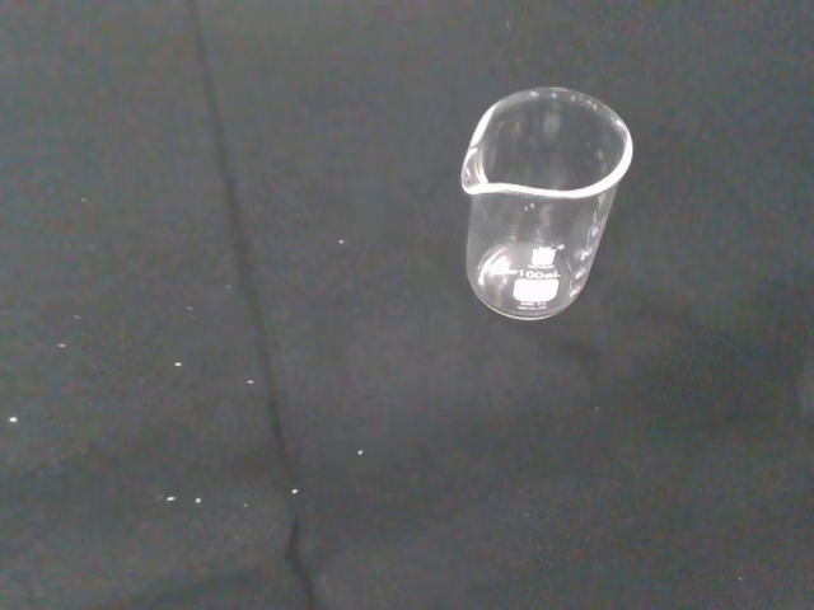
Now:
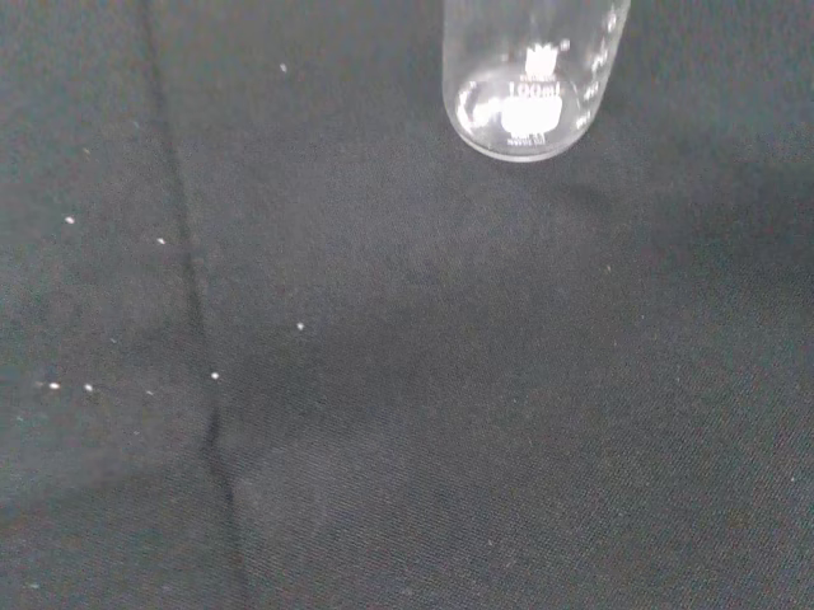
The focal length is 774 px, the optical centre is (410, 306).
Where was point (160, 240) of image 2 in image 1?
[250, 381]
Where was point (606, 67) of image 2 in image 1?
[591, 256]
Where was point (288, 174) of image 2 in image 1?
[346, 329]
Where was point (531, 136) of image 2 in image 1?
[535, 304]
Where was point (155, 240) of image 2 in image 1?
[246, 381]
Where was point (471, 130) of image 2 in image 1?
[489, 297]
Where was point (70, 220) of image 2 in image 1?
[179, 364]
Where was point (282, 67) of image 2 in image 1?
[342, 242]
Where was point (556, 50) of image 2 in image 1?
[554, 250]
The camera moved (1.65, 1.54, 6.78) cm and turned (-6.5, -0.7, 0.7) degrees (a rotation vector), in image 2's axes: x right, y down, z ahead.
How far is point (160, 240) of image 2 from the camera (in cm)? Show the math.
Same point in image 1: (250, 381)
Lens distortion: small
Without the rotation = (250, 381) rotated by (6.5, 0.7, -0.7) degrees = (261, 295)
Disparity in x = 261 - 160 = 101 px
Pixels from centre = 261 - 410 = -149 px
Depth = (focal length × move right - pixels from centre × move ahead) / disparity = (774 × 1.65 - (-149) × 6.78) / 101 = (1277.1 - (-1010.22)) / 101 = 2287.32 / 101 = 22.6 cm
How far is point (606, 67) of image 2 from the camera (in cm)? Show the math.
Same point in image 1: (591, 256)
Lens distortion: small
Without the rotation = (591, 256) rotated by (6.5, 0.7, -0.7) degrees = (602, 164)
Disparity in y = 164 - 67 = 97 px
Pixels from centre = 164 - 306 = -142 px
Depth = (focal length × move down - pixels from centre × move ahead) / disparity = (774 × 1.54 - (-142) × 6.78) / 97 = (1191.96 - (-962.76)) / 97 = 2154.72 / 97 = 22.2 cm
